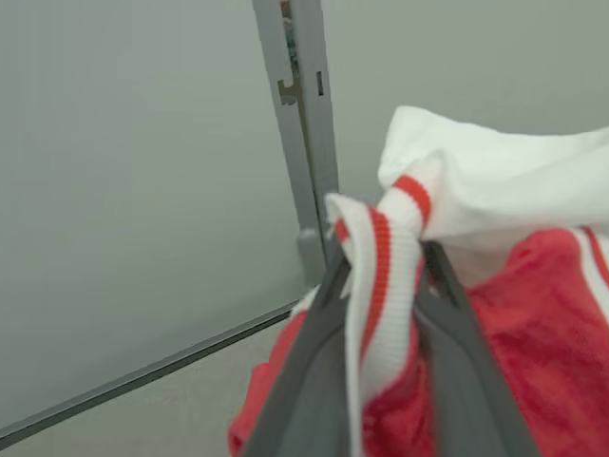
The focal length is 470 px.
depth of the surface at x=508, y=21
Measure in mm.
Estimated at 656 mm.

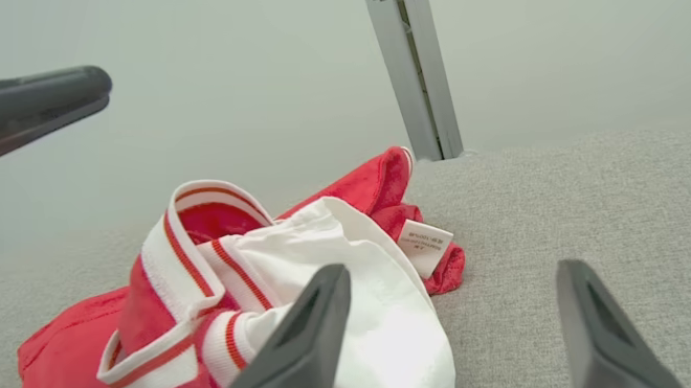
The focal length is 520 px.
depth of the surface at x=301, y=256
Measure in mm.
Estimated at 218 mm.

